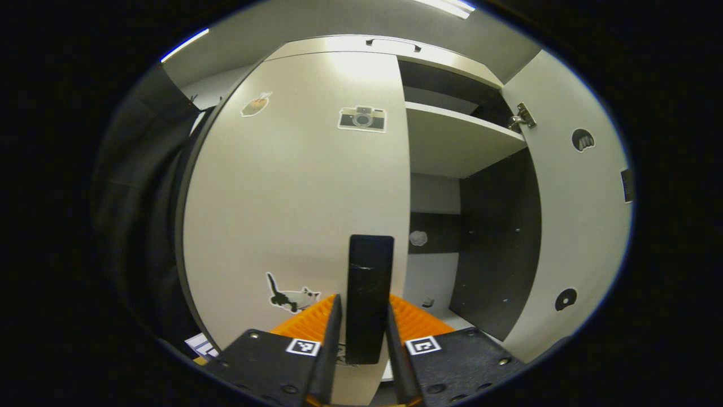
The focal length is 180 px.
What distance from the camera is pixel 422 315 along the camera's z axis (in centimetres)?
9.6

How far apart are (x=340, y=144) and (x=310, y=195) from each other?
0.213ft

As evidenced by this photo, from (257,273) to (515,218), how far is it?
40.3 centimetres

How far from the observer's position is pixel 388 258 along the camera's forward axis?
126mm

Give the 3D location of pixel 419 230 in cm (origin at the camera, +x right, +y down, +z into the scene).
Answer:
(16.4, 7.4, 47.5)

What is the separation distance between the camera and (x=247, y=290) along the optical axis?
0.141m

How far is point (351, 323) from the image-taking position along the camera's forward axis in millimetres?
116

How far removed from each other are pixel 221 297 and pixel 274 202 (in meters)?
0.147

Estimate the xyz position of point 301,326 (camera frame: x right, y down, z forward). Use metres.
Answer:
(-0.036, 0.084, 0.084)

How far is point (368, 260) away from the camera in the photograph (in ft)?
0.408

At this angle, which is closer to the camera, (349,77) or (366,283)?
(366,283)

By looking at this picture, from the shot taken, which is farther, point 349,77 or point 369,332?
point 349,77

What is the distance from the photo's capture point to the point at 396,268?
0.153 meters

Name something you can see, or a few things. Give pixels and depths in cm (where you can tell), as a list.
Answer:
- upright black bar handle (369, 297): 12.1 cm
- metal hinge (521, 118)
- cat sticker (289, 295): 14.4 cm
- dark side wall (497, 243): 29.2 cm
- tall double-door shoe cabinet (390, 48)
- pale shelf (457, 144): 27.2 cm

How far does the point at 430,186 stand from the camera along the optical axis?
0.478m

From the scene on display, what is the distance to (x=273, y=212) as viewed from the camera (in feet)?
0.510

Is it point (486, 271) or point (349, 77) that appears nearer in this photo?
point (349, 77)

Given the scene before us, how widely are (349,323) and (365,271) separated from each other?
0.179ft
